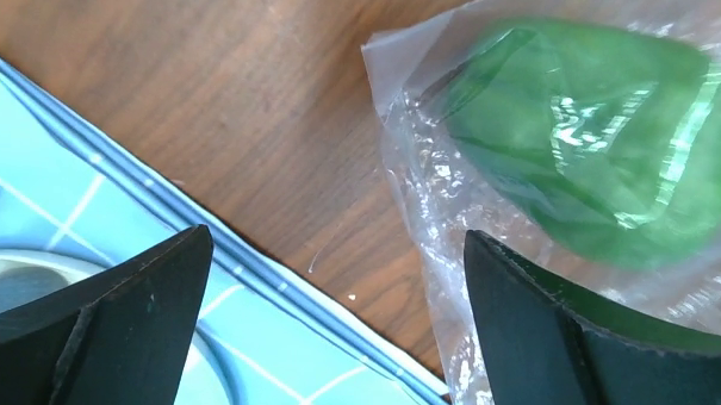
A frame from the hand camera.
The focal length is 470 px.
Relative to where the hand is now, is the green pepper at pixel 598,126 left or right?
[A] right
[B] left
[A] right

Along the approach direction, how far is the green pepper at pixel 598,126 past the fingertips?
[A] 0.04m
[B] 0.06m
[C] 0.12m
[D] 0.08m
[A] 0.04m

